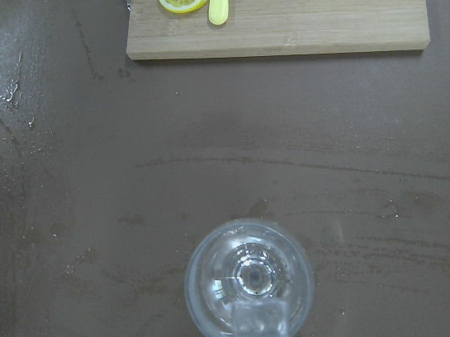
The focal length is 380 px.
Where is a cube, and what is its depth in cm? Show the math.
Pixel: (259, 331)
Edges: (233, 331), (288, 331)
Size in pixels = 288 - 233 = 55 px
Real size: about 2.5 cm
Depth = focal length * real size / size in pixels = 380 * 2.5 / 55 = 17.3 cm
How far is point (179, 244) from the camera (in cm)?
39.3
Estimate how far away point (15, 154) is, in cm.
43.8
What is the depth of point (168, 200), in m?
0.405
